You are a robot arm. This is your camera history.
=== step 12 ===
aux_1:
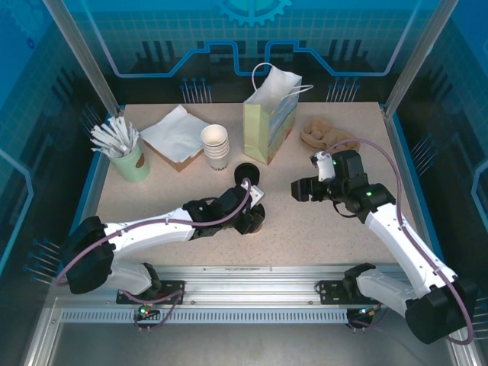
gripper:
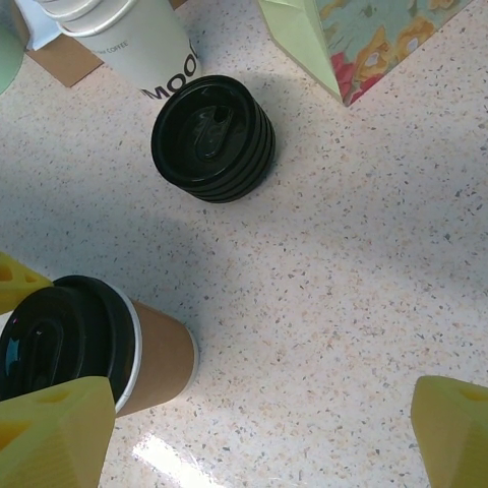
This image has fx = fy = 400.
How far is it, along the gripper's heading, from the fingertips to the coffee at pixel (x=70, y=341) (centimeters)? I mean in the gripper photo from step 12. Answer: 10.0
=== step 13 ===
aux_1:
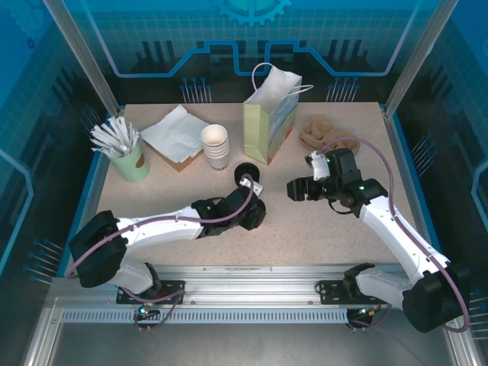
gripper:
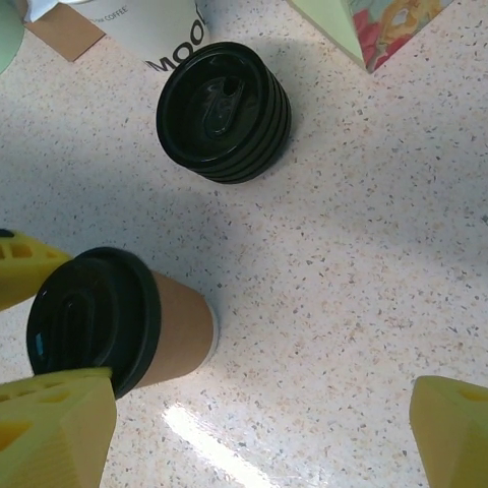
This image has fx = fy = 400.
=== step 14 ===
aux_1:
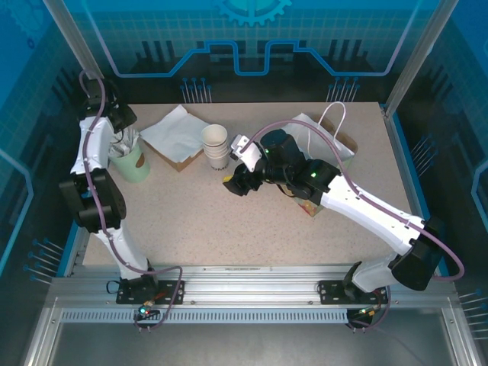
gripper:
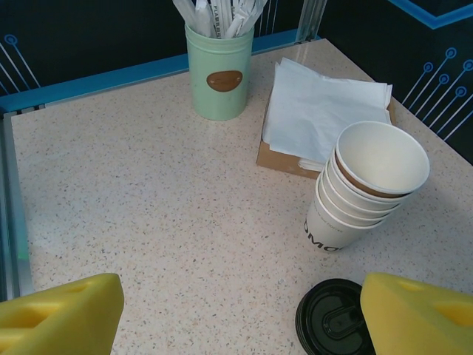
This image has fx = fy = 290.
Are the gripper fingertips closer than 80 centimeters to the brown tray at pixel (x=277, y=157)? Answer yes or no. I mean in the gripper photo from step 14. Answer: yes
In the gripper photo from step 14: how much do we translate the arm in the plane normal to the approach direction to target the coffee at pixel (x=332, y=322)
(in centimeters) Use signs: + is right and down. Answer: (10.3, 20.9)
